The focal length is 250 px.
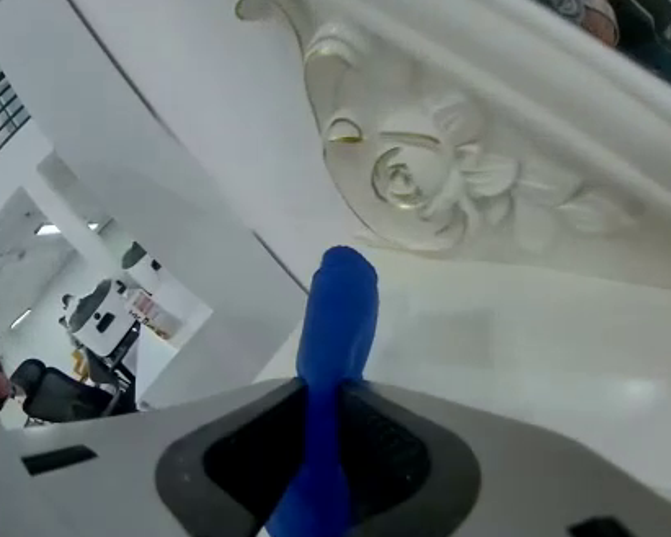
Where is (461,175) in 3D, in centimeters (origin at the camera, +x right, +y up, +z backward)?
(8.1, 5.9, -14.5)

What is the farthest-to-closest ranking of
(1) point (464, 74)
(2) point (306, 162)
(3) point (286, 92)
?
(2) point (306, 162)
(3) point (286, 92)
(1) point (464, 74)

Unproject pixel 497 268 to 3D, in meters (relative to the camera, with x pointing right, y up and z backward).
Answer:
(0.132, -0.001, -0.184)

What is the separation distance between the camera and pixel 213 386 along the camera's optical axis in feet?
2.283

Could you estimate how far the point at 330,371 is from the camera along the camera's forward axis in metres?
0.102

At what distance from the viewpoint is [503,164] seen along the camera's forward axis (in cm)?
12.4

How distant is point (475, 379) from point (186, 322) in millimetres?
821

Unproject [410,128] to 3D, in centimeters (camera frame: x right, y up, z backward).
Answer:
(4.7, 8.6, -13.7)

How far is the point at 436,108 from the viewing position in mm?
122

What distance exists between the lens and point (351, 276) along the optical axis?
0.395ft

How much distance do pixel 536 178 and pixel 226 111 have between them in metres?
0.392

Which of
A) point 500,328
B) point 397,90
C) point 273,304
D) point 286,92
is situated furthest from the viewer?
point 273,304

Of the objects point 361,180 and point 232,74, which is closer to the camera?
point 361,180

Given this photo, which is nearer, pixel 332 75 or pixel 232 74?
pixel 332 75

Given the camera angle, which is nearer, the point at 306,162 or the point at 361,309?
the point at 361,309

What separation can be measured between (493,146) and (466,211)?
50mm

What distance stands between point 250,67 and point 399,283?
286mm

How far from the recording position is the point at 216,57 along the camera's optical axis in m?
0.229

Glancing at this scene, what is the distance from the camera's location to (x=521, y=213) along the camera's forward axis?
5.41 inches

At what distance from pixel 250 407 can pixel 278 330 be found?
30.28 inches

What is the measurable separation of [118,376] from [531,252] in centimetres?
233.1

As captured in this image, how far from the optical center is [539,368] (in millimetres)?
123

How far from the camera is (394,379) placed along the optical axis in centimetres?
17.3
